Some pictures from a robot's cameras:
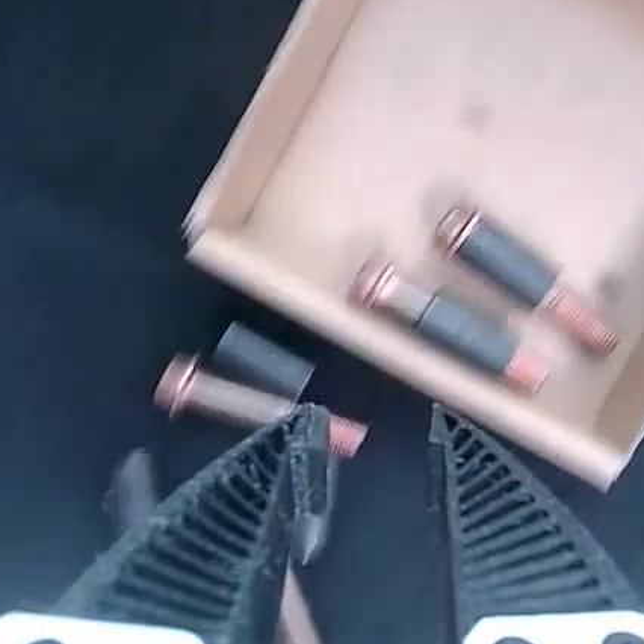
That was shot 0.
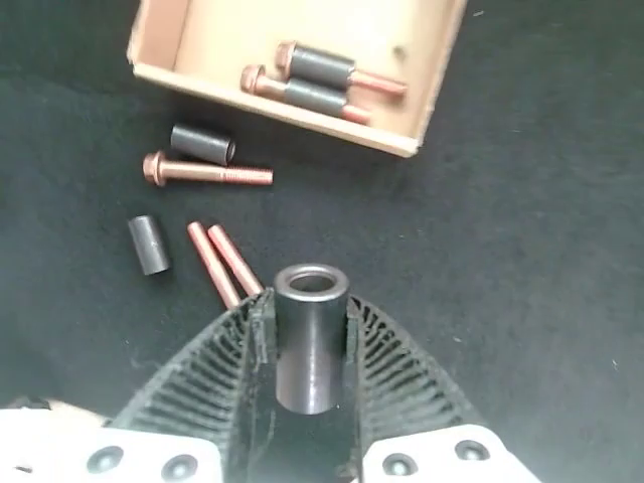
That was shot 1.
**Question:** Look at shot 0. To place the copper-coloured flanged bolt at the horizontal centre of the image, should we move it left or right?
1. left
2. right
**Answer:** 1.

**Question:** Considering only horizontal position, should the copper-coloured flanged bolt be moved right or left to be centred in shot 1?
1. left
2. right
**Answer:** 2.

